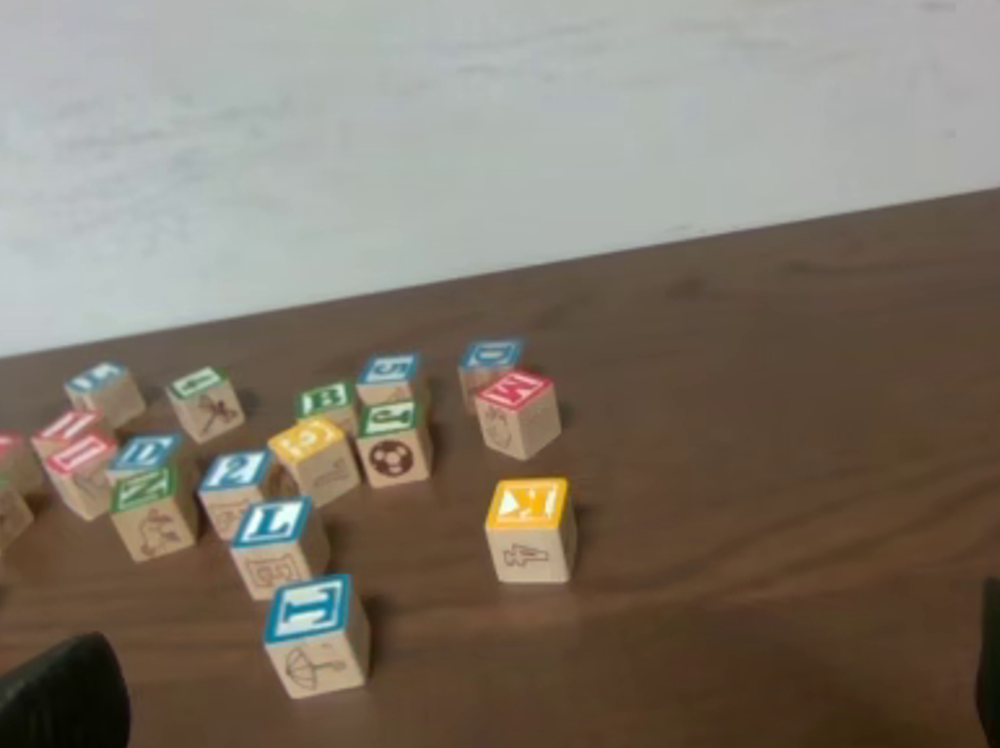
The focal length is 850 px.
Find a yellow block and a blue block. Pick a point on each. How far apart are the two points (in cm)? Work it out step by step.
Yellow block: pixel (528, 528), depth: about 33.0 cm
Blue block: pixel (312, 622), depth: about 30.3 cm
Gap across the image: about 8.3 cm
Depth gap = 33.0 - 30.3 = 2.7 cm
Straight-line distance = sqrt(gap across the image^2 + depth gap^2) = sqrt(8.3^2 + 2.7^2) = 8.7 cm
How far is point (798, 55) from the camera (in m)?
0.561
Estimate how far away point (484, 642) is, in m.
0.322
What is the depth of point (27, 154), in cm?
56.9
